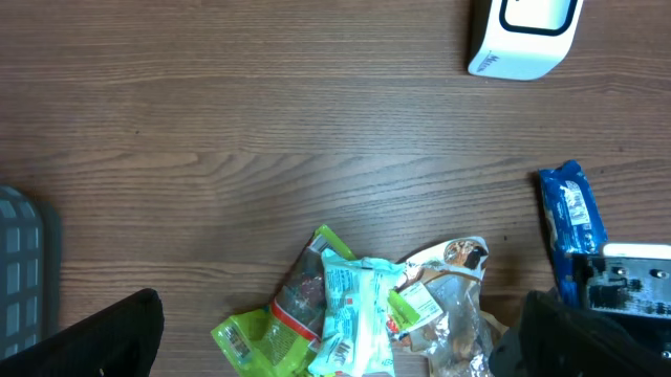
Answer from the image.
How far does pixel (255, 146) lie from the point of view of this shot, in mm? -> approximately 391 millimetres
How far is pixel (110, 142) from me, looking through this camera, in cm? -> approximately 38.8 centimetres
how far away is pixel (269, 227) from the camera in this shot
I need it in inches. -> approximately 15.2 inches
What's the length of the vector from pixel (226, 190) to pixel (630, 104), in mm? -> approximately 488 millimetres
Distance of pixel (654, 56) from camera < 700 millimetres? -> yes
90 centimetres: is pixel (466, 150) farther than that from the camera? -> no
